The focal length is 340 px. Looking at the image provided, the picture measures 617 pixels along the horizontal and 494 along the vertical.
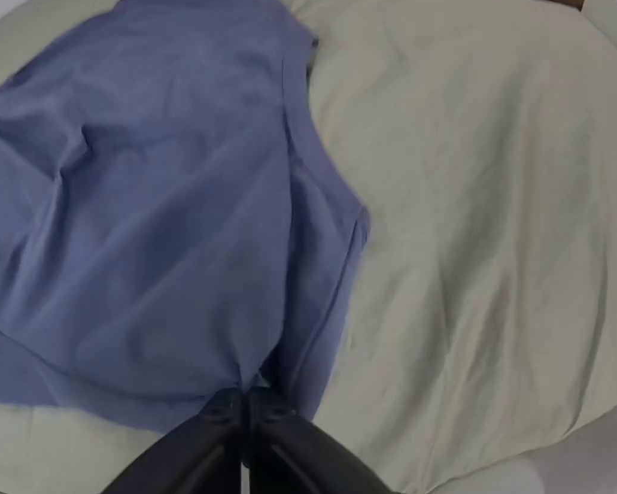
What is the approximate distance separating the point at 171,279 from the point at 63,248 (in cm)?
8.6

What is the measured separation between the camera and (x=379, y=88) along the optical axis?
0.794ft

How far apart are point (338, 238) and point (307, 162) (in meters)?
0.054

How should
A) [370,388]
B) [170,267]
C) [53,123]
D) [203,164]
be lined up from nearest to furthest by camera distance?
[370,388] → [170,267] → [203,164] → [53,123]

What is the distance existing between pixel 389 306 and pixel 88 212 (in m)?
0.195

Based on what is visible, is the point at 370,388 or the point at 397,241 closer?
the point at 370,388

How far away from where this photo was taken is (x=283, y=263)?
0.176 meters

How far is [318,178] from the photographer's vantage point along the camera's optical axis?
0.200 m

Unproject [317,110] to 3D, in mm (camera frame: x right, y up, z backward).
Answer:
(9, 97, -232)

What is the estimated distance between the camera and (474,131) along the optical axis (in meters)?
0.222

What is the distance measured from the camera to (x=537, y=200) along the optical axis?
195 mm

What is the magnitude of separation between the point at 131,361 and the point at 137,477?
11.9cm

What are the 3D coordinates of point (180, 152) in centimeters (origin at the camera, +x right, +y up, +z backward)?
(-8.4, 6.4, -21.1)

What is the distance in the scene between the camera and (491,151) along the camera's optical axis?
8.41 inches

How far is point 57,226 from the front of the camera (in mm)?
184

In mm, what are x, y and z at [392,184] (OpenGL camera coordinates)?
(52, 38, -204)

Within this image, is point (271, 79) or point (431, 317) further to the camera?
point (271, 79)

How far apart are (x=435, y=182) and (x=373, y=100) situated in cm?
8.0

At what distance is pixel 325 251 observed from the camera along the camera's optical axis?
17.7 cm

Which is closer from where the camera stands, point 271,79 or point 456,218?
point 456,218

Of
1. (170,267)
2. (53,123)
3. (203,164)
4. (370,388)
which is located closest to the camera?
(370,388)

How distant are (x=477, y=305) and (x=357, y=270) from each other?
6.9cm

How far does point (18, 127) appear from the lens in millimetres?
234
